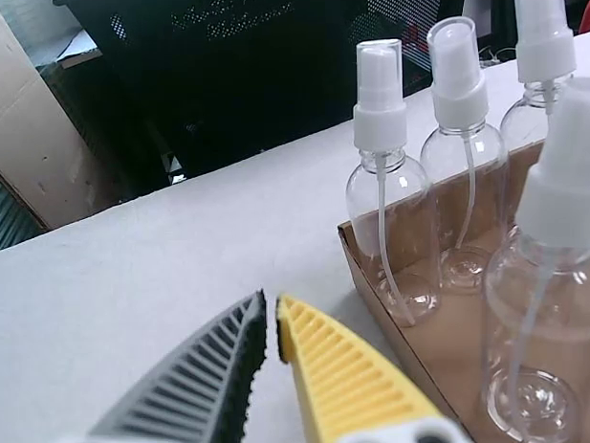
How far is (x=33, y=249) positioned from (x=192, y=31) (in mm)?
309

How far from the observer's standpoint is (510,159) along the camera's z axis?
8.58 inches

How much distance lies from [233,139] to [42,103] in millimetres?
881

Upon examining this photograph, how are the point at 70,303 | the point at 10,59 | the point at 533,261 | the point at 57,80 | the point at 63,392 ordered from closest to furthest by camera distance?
the point at 533,261
the point at 63,392
the point at 70,303
the point at 10,59
the point at 57,80

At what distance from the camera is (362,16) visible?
548mm

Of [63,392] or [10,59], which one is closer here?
[63,392]

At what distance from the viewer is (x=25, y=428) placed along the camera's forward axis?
26.4 cm

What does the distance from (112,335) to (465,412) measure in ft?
0.774

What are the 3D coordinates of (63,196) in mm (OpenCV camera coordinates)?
(-618, -66, 1157)

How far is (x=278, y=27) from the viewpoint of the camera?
53.8 cm

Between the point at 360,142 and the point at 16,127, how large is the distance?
44.87 inches

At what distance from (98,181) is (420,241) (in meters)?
1.350

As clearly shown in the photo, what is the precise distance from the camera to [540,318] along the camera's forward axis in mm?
145

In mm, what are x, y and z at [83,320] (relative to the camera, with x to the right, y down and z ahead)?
(-162, 75, 332)

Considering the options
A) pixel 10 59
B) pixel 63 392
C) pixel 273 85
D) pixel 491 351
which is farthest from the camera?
pixel 10 59

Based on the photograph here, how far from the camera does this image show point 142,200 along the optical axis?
1.507 ft

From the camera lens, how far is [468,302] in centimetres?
24.6

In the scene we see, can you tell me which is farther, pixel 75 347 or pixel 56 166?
pixel 56 166

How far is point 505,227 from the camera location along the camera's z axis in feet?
0.829

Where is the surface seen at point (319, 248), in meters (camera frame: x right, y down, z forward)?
(0.019, 0.020, 0.323)

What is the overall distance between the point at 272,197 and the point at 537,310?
27.8cm

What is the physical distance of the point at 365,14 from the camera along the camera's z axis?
1.793 ft

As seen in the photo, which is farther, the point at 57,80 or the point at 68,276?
the point at 57,80
